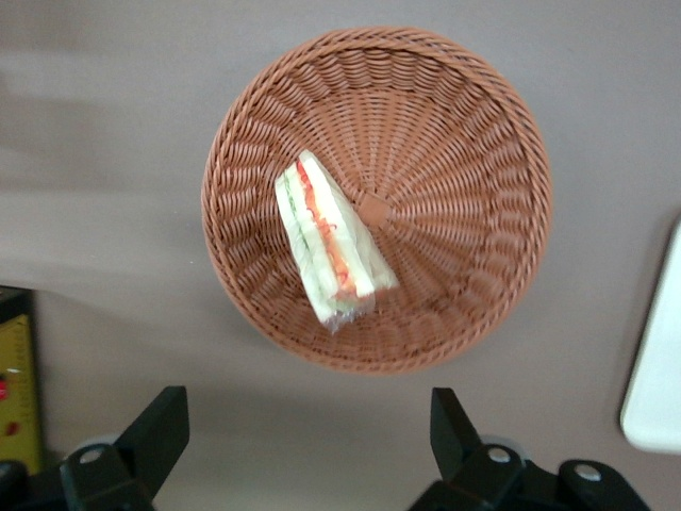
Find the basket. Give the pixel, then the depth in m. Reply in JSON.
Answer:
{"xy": [479, 128], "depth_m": 0.351}

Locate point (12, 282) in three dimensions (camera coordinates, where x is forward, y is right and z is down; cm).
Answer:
(43.4, -35.0, 2.3)

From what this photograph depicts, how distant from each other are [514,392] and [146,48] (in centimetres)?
49.8

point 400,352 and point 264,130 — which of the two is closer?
point 264,130

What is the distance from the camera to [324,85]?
1.152ft

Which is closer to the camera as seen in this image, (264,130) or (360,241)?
(360,241)

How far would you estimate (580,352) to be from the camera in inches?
16.88

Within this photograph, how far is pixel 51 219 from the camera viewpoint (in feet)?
1.360

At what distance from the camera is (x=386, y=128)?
0.365 metres

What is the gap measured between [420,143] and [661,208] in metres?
0.239

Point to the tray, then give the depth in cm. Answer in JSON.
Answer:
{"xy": [655, 383], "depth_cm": 43.2}

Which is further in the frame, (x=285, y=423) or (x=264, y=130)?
(x=285, y=423)

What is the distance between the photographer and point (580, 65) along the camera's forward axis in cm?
36.0

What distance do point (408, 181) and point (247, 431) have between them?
329 millimetres

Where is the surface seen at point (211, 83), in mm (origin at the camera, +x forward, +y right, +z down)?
(376, -121, -162)

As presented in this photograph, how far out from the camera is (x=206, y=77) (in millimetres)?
374

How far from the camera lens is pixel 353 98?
0.362 meters

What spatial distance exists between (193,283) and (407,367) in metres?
0.231

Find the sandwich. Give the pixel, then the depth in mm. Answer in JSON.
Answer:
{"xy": [331, 250], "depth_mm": 306}

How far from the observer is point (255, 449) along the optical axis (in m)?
0.474
